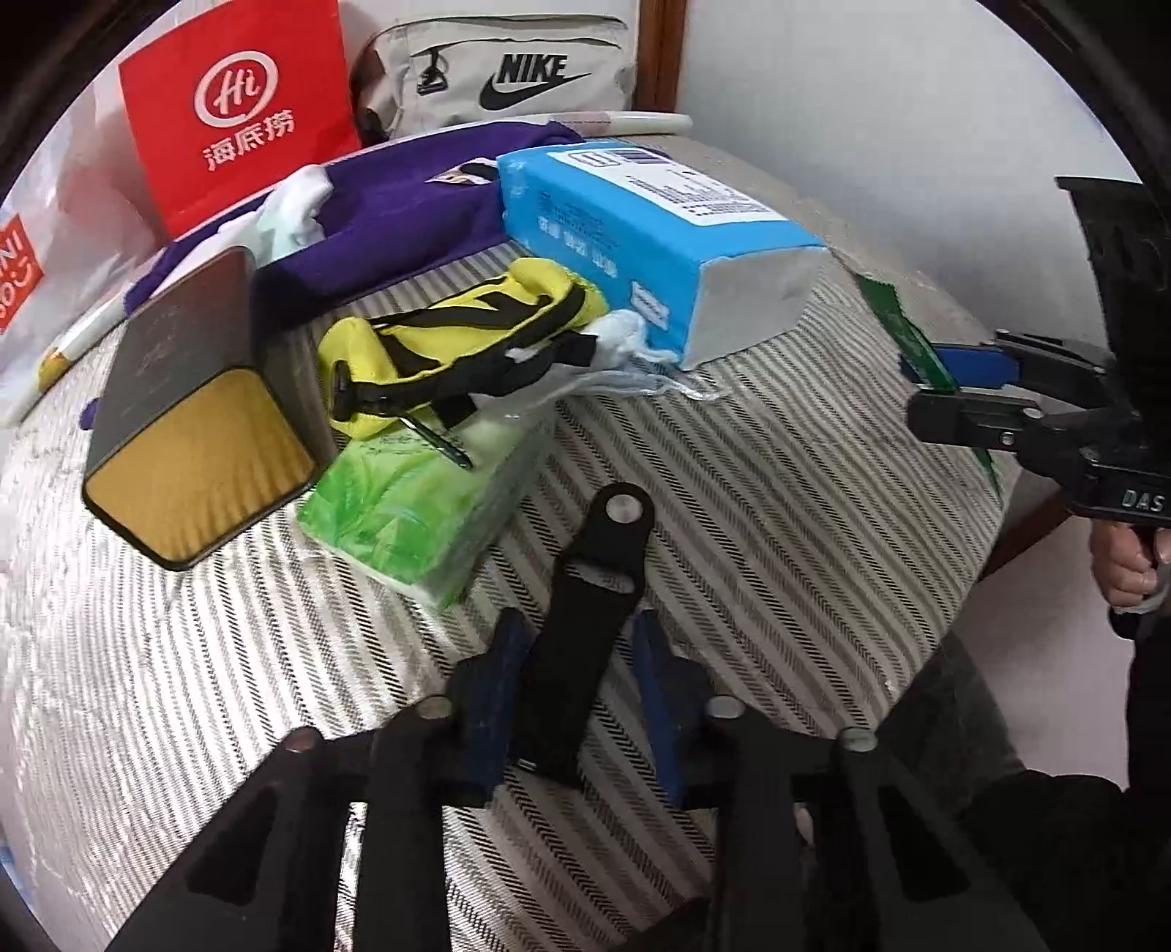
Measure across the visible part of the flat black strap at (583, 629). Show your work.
True size ≈ 2.2 cm
Edge pixels: (544, 617), (617, 641)
Size in the image = √((617 − 544)² + (641 − 617)²) = 77 px
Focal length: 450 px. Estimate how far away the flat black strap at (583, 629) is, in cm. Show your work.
Distance from the camera = focal length × true size ÷ size in the image = 450 × 2.2 ÷ 77 = 12.9 cm
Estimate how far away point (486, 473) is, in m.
0.119
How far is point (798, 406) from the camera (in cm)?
17.9
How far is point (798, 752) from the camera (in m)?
0.067
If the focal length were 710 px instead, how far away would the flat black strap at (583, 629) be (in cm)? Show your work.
Distance from the camera = focal length × true size ÷ size in the image = 710 × 2.2 ÷ 77 = 20.3 cm
